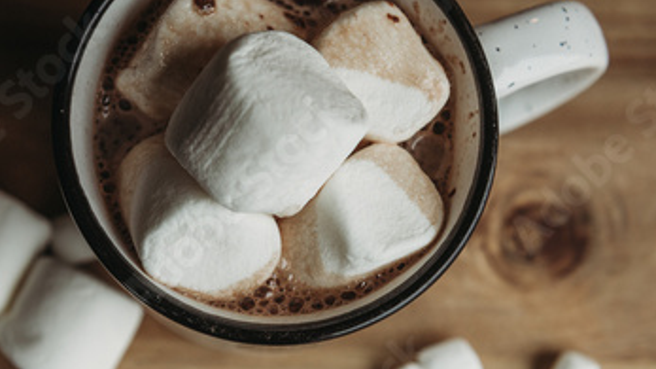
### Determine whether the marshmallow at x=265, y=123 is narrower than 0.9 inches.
no

